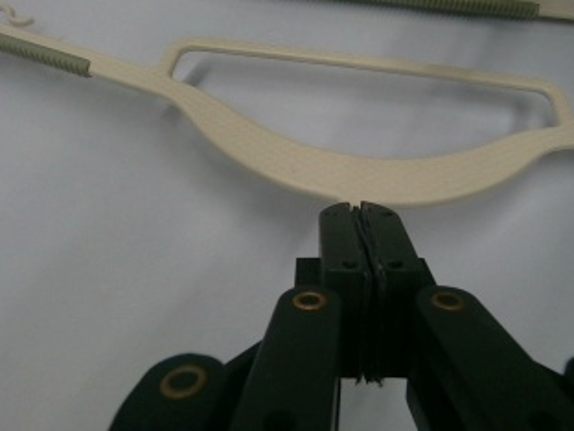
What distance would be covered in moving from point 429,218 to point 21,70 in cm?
17.6

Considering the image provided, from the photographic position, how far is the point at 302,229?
14.2cm

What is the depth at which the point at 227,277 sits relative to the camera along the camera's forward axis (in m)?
0.137

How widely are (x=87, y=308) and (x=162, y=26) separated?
4.83 inches

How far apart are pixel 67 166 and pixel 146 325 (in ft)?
0.227

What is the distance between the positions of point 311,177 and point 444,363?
67 mm

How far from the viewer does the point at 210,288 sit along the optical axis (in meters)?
0.136

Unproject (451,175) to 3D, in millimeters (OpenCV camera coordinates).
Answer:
(49, -12, 115)

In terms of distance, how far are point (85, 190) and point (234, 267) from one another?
0.064 metres

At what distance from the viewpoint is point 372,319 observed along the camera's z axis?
0.074 m

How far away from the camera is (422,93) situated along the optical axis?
0.527 feet

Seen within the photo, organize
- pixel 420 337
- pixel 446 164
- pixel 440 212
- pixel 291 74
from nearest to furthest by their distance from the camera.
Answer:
pixel 420 337
pixel 446 164
pixel 440 212
pixel 291 74

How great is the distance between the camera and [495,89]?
0.160 meters

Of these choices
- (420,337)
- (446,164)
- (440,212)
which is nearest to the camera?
(420,337)

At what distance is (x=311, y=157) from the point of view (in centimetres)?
11.6

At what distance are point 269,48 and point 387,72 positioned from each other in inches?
1.98

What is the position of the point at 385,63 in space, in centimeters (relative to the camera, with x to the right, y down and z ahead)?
(4.1, -6.3, 16.4)

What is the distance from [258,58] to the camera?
0.559 feet

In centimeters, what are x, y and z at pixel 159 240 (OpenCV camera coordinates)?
(-4.5, 0.9, 14.3)

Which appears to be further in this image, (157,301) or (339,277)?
(157,301)

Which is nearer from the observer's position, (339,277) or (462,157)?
(339,277)

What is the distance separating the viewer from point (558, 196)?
0.142 metres
